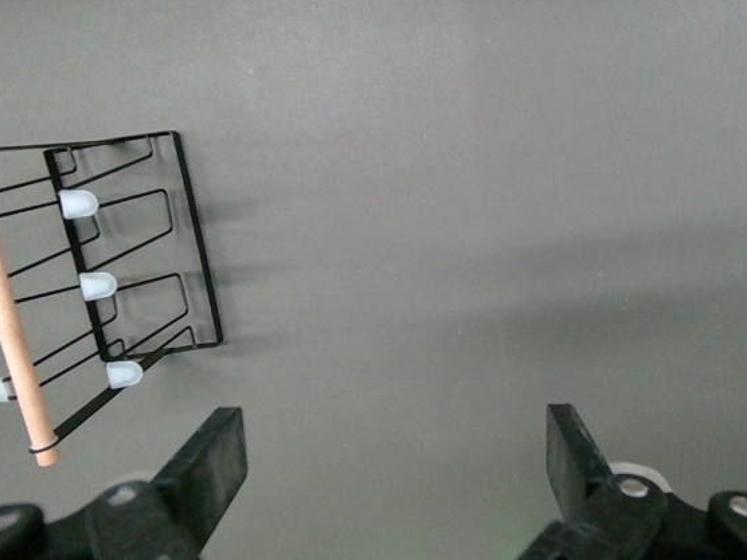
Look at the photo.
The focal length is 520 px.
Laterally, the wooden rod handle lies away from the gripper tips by 293 mm to the left.
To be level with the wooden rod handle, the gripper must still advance 207 mm.
